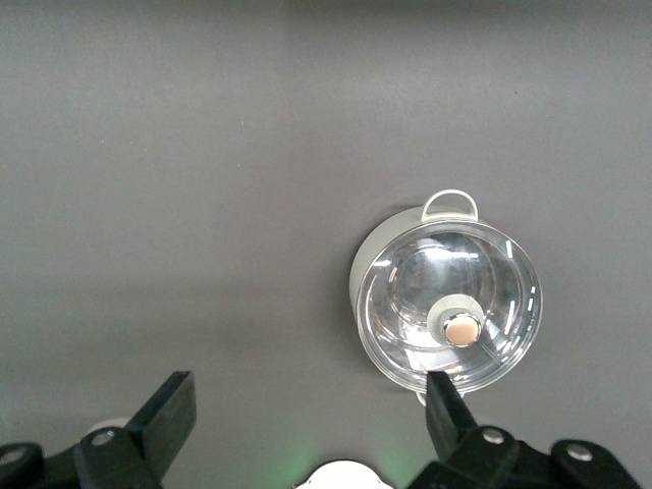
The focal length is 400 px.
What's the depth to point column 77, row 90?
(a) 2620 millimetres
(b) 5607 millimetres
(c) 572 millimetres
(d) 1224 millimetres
c
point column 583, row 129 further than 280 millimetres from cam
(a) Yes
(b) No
a
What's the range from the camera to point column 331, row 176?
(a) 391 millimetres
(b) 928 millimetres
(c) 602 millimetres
c
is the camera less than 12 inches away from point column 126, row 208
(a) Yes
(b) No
b
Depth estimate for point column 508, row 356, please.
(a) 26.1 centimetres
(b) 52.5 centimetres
b
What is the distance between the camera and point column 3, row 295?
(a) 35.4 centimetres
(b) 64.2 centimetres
b
